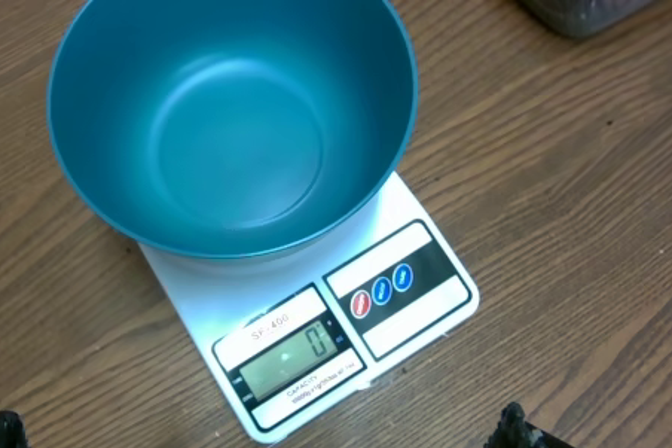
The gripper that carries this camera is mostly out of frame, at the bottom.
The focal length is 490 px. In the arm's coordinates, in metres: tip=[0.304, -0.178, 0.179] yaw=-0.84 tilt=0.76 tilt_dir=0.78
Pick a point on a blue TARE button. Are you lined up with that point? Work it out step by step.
Blue TARE button: pixel (403, 276)
Where the gripper would land if lowered vertically: (276, 427)
Offset right in the picture ~ 0.072 m
Offset up in the picture ~ 0.082 m
Picture right, in the arm's axes = (cos(yaw), sin(yaw)) = (cos(-0.84), sin(-0.84)) = (0.667, -0.745)
Picture up, in the arm's axes = (-sin(yaw), cos(yaw)) = (0.745, 0.667)
Move = offset right * picture right + offset up * picture up = 0.072 * (0.667, -0.745) + 0.082 * (0.745, 0.667) = (0.109, 0.001) m
Target = tip + move = (0.304, -0.178) + (0.109, 0.001) = (0.413, -0.177) m
Distance to move = sqrt(0.109**2 + 0.001**2) = 0.109 m
Lined up (within 0.02 m)? 0.109 >= 0.02, so no
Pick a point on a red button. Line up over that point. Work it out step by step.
Red button: pixel (360, 304)
Where the gripper would land if lowered vertically: (276, 427)
Offset right in the picture ~ 0.047 m
Offset up in the picture ~ 0.066 m
Picture right, in the arm's axes = (cos(yaw), sin(yaw)) = (cos(-0.84), sin(-0.84)) = (0.667, -0.745)
Picture up, in the arm's axes = (-sin(yaw), cos(yaw)) = (0.745, 0.667)
Move = offset right * picture right + offset up * picture up = 0.047 * (0.667, -0.745) + 0.066 * (0.745, 0.667) = (0.081, 0.009) m
Target = tip + move = (0.304, -0.178) + (0.081, 0.009) = (0.385, -0.169) m
Distance to move = sqrt(0.081**2 + 0.009**2) = 0.081 m
Lined up already (within 0.02 m)? 0.081 >= 0.02, so no
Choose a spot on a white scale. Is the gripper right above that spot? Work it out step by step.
White scale: pixel (304, 319)
Where the gripper would land if lowered vertically: (276, 427)
Offset right in the picture ~ 0.015 m
Offset up in the picture ~ 0.057 m
Picture right, in the arm's axes = (cos(yaw), sin(yaw)) = (cos(-0.84), sin(-0.84)) = (0.667, -0.745)
Picture up, in the arm's axes = (-sin(yaw), cos(yaw)) = (0.745, 0.667)
Move = offset right * picture right + offset up * picture up = 0.015 * (0.667, -0.745) + 0.057 * (0.745, 0.667) = (0.052, 0.027) m
Target = tip + move = (0.304, -0.178) + (0.052, 0.027) = (0.356, -0.151) m
Distance to move = sqrt(0.052**2 + 0.027**2) = 0.059 m
Lined up (within 0.02 m)? 0.059 >= 0.02, so no
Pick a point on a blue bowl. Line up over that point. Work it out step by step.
Blue bowl: pixel (231, 104)
Where the gripper would land if lowered vertically: (276, 427)
Offset right in the picture ~ -0.027 m
Offset up in the picture ~ 0.180 m
Picture right, in the arm's axes = (cos(yaw), sin(yaw)) = (cos(-0.84), sin(-0.84)) = (0.667, -0.745)
Picture up, in the arm's axes = (-sin(yaw), cos(yaw)) = (0.745, 0.667)
Move = offset right * picture right + offset up * picture up = -0.027 * (0.667, -0.745) + 0.180 * (0.745, 0.667) = (0.116, 0.140) m
Target = tip + move = (0.304, -0.178) + (0.116, 0.140) = (0.420, -0.038) m
Distance to move = sqrt(0.116**2 + 0.140**2) = 0.182 m
Lined up already (within 0.02 m)? 0.182 >= 0.02, so no
